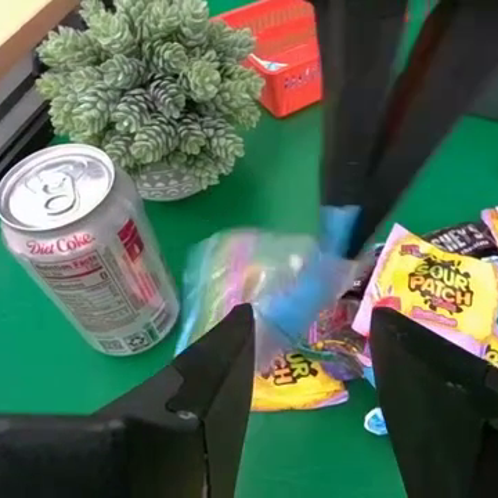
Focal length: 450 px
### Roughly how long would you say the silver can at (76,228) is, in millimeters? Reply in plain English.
The overall length of the silver can at (76,228) works out to 125 mm.

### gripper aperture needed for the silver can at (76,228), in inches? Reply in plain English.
The true width of the silver can at (76,228) is 2.4 in.

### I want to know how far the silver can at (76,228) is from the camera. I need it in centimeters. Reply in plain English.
The camera sees the silver can at (76,228) at a depth of 19.3 cm.

